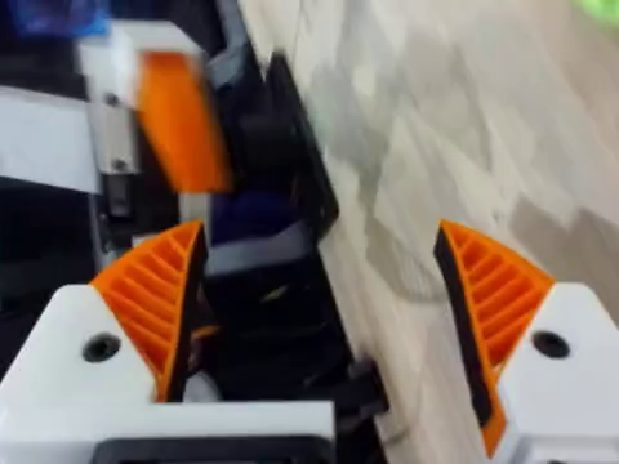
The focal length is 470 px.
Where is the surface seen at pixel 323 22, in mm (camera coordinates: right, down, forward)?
(12, -181, 405)

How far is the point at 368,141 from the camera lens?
37.2 cm

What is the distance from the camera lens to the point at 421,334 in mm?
349

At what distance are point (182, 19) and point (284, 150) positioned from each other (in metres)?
0.574

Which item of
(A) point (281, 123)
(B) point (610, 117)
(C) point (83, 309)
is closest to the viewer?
(C) point (83, 309)

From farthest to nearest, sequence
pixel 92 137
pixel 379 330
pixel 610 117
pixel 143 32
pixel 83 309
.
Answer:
pixel 379 330 → pixel 92 137 → pixel 143 32 → pixel 610 117 → pixel 83 309

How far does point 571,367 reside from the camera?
0.137 meters

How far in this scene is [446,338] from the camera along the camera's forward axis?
32.1cm

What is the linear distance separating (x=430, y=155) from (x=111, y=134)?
8.07 inches

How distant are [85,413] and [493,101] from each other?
235mm

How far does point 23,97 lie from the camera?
11.92 inches

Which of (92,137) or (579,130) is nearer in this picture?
(579,130)

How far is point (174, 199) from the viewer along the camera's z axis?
12.61 inches

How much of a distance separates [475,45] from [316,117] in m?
0.209

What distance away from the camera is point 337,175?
1.412ft

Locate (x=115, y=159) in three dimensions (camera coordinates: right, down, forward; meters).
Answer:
(-0.125, -0.047, 0.306)

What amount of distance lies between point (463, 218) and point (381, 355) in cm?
16.7

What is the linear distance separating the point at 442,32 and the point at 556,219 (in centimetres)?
12.8

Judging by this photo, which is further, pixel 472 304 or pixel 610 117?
pixel 610 117

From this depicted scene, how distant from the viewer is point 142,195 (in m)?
0.317

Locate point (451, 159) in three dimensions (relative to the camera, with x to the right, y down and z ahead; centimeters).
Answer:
(8.8, -4.5, 28.9)

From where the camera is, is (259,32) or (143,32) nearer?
(143,32)

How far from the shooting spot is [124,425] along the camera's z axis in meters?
0.106
